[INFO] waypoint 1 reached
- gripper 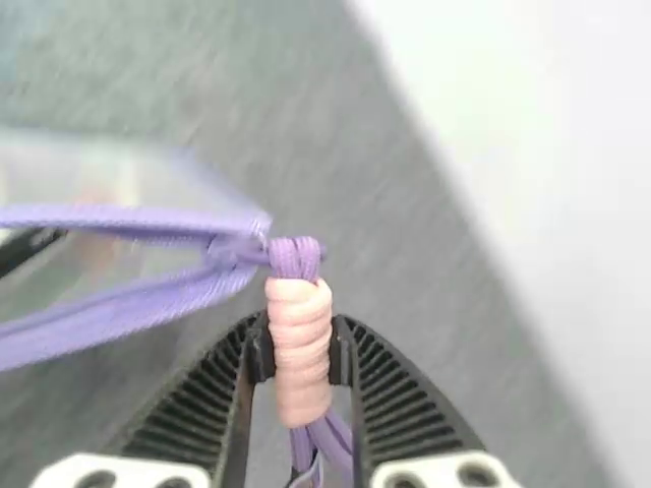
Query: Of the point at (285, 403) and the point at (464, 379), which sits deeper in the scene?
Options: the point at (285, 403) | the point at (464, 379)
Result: the point at (464, 379)
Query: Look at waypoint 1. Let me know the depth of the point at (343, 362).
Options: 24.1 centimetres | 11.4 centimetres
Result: 11.4 centimetres
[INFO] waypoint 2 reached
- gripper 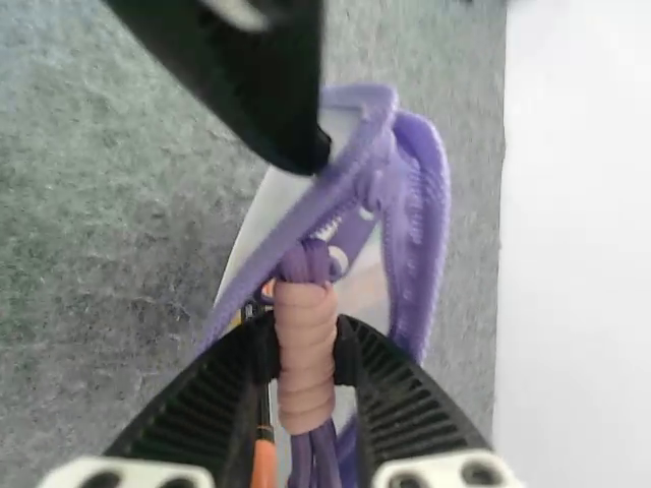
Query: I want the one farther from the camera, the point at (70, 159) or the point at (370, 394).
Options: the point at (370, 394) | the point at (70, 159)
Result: the point at (70, 159)
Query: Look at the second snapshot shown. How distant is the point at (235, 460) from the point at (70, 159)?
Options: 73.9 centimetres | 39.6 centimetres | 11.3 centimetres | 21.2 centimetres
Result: 21.2 centimetres
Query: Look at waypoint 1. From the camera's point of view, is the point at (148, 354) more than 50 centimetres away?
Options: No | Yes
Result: No
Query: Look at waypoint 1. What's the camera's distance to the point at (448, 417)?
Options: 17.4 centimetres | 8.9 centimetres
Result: 8.9 centimetres
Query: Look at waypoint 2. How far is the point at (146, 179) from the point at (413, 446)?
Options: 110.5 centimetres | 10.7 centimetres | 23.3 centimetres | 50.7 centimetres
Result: 23.3 centimetres
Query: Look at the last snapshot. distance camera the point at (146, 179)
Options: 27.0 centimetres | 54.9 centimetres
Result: 27.0 centimetres
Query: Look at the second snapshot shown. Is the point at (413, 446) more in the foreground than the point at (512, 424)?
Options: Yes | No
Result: Yes
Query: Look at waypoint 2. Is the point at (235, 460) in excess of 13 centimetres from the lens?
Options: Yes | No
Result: No
